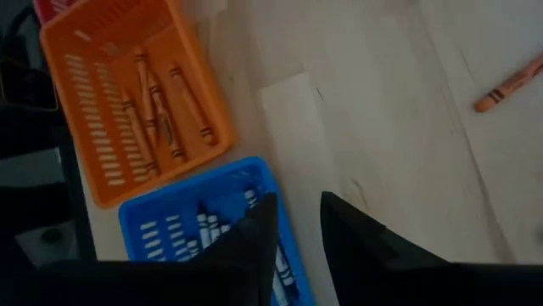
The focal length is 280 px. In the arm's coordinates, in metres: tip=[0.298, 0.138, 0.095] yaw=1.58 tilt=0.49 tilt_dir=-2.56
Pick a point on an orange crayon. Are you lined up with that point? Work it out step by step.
Orange crayon: at (523, 76)
Spot straight below the gripper: (326, 185)
Gap right in the picture ≈ 0.129 m
Gap up in the picture ≈ 0.074 m
Picture right, in the arm's axes = (cos(yaw), sin(yaw)) = (cos(1.58), sin(1.58)) = (-0.009, 1.000)
Picture up, in the arm's axes = (-sin(yaw), cos(yaw)) = (-1.000, -0.009)
Move = gap right × picture right + gap up × picture up = 0.129 × (-0.009, 1.000) + 0.074 × (-1.000, -0.009) = (-0.075, 0.128) m
New position = tip + move = (0.298, 0.138) + (-0.075, 0.128) = (0.223, 0.266) m
Length of the move = √((-0.075)² + 0.128²) = 0.148 m
Lined up (within 0.02 m)? 0.148 ≥ 0.02, so no
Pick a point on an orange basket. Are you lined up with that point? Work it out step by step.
Orange basket: at (93, 35)
Spot straight below the gripper: (326, 185)
Gap right in the picture ≈ -0.189 m
Gap up in the picture ≈ 0.124 m
Picture right, in the arm's axes = (cos(yaw), sin(yaw)) = (cos(1.58), sin(1.58)) = (-0.009, 1.000)
Picture up, in the arm's axes = (-sin(yaw), cos(yaw)) = (-1.000, -0.009)
Move = gap right × picture right + gap up × picture up = -0.189 × (-0.009, 1.000) + 0.124 × (-1.000, -0.009) = (-0.122, -0.190) m
New position = tip + move = (0.298, 0.138) + (-0.122, -0.190) = (0.176, -0.052) m
Length of the move = √((-0.122)² + (-0.190)²) = 0.226 m
Lined up (within 0.02 m)? 0.226 ≥ 0.02, so no
